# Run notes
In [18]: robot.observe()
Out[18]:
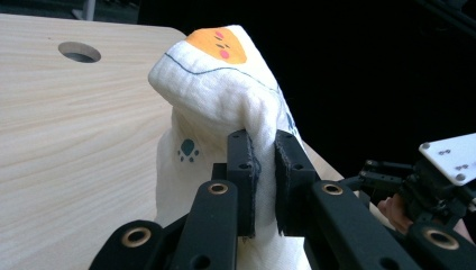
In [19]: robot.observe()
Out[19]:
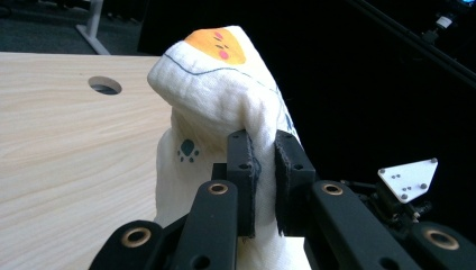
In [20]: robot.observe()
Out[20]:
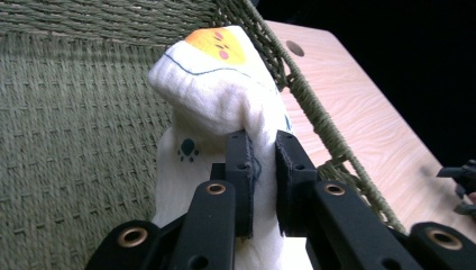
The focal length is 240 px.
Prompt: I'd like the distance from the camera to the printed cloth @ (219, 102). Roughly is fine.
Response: 0.10 m

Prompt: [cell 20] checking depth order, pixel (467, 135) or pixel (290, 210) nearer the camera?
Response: pixel (290, 210)

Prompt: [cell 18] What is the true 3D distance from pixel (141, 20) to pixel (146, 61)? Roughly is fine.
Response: 1.28 m

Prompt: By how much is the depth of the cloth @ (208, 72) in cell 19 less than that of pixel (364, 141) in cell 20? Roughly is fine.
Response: 0.35 m

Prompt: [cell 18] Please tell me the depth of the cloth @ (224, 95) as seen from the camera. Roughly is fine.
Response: 0.10 m

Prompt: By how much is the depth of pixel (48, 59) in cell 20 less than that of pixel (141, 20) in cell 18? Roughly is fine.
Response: 1.22 m

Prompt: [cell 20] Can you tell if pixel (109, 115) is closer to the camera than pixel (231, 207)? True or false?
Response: false

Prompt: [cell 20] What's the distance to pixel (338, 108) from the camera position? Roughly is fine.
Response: 0.48 m

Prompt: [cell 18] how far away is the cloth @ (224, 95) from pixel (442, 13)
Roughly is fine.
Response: 1.16 m

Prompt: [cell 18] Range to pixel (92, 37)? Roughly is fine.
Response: 0.37 m

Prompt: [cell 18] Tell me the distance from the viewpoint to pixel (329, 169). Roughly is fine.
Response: 0.43 m

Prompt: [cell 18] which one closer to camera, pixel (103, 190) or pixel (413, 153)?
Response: pixel (103, 190)

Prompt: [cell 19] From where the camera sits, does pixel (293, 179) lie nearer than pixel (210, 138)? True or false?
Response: true

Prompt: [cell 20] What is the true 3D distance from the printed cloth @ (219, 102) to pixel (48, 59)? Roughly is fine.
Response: 0.24 m

